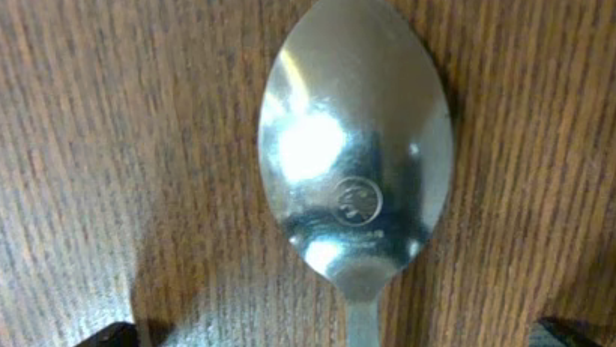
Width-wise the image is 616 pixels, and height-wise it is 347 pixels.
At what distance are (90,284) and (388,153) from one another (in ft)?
0.217

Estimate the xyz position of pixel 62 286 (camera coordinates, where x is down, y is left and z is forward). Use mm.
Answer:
(22, 48, 99)

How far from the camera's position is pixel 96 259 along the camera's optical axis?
9.6 cm

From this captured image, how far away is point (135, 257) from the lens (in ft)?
0.312

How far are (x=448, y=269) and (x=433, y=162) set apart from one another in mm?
27

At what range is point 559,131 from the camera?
0.078m

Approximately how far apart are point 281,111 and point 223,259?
0.115 ft

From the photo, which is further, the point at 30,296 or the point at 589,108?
the point at 30,296

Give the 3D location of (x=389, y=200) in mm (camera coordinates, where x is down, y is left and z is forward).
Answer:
(4, -12, 71)

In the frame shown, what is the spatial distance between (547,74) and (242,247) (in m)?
0.061

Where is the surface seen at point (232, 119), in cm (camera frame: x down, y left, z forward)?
(-0.9, 1.2, 8.2)

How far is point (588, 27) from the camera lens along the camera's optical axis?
71mm

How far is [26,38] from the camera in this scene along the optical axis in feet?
0.263

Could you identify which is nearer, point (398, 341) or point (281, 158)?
point (281, 158)

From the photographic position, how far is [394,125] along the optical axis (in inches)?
2.75

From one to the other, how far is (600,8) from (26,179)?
0.100 meters

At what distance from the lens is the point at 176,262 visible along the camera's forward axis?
9.5cm

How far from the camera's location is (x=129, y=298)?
0.099 metres

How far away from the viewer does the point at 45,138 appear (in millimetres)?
87

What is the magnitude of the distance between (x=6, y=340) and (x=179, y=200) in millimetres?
53
